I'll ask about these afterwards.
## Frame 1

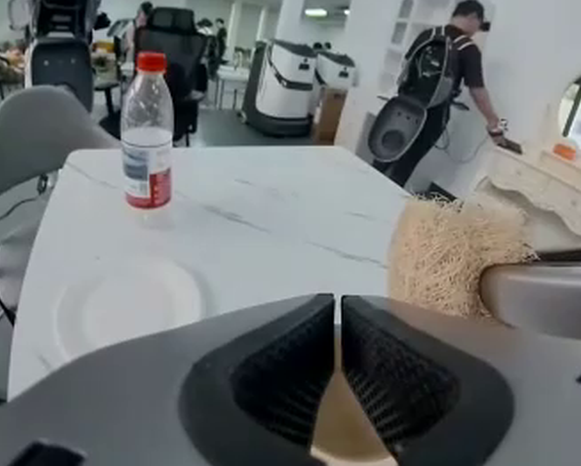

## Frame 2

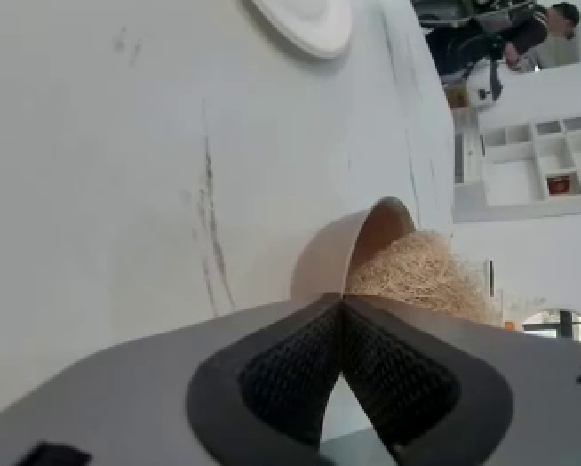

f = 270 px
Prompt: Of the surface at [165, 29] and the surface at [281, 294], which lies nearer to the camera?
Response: surface at [165, 29]

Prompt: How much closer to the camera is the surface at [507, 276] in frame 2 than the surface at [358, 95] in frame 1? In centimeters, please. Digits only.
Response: 51.9

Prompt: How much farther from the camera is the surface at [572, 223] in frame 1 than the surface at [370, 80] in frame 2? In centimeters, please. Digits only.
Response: 81.6

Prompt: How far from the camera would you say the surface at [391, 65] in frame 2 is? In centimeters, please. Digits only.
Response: 28.3

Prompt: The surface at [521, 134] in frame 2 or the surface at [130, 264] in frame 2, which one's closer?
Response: surface at [130, 264] in frame 2

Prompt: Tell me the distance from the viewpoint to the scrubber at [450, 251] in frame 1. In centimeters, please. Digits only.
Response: 10.9

